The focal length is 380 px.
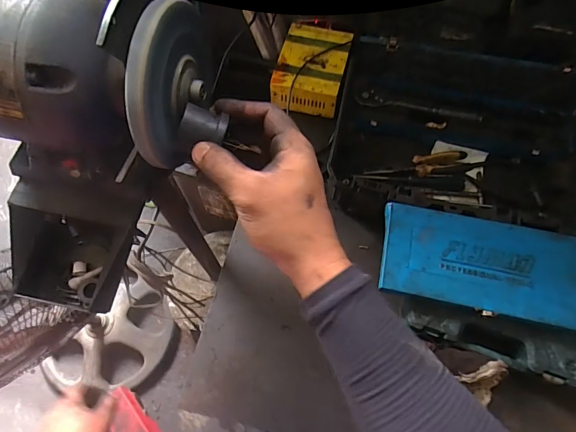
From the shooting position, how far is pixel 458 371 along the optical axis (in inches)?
22.15

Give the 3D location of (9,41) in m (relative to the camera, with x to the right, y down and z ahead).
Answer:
(-0.207, -0.130, 0.284)

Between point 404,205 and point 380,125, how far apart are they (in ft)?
0.718

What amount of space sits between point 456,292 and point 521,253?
0.127 meters

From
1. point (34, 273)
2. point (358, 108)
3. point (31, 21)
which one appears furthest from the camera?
point (358, 108)

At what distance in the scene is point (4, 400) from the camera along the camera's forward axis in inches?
50.58

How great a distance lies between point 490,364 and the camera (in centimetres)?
56.3

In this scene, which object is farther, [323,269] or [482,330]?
[482,330]

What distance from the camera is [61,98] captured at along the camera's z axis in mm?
304

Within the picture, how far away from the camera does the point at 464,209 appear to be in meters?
0.644

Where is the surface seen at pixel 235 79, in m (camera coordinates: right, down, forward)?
(-0.177, -0.457, 1.281)

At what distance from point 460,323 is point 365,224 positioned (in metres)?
0.220

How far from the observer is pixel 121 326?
1.334 metres

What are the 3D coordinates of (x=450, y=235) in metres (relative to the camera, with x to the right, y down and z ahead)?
(0.261, 0.031, 0.615)

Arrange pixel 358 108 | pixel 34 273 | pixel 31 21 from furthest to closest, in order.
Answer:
pixel 358 108 > pixel 34 273 > pixel 31 21

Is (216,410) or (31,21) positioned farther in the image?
(216,410)

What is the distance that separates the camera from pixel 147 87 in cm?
28.3

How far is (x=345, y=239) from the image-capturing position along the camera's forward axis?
700mm

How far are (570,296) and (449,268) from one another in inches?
6.78

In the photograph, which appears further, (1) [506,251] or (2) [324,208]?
(1) [506,251]

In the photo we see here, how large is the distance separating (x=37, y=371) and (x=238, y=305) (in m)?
1.124

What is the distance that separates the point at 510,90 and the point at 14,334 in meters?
1.075

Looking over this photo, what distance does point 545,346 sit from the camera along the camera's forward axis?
0.570m
